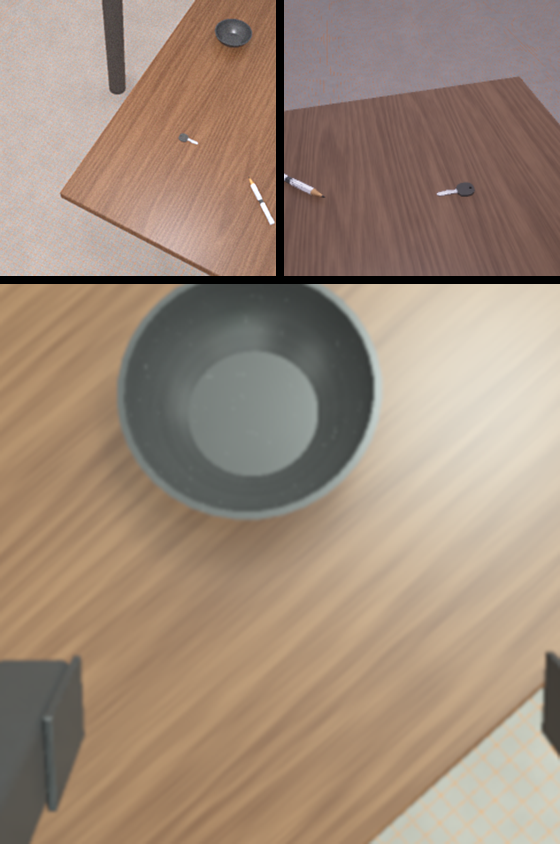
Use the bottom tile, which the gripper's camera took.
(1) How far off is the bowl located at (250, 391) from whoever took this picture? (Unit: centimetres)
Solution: 45.4
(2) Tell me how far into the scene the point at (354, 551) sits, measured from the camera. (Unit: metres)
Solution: 0.444
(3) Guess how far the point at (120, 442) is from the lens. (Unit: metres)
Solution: 0.456
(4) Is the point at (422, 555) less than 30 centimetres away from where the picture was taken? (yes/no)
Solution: No.
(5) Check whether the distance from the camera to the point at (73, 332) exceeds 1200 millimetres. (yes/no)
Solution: No.
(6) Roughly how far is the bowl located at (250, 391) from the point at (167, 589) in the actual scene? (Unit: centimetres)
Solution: 9.6
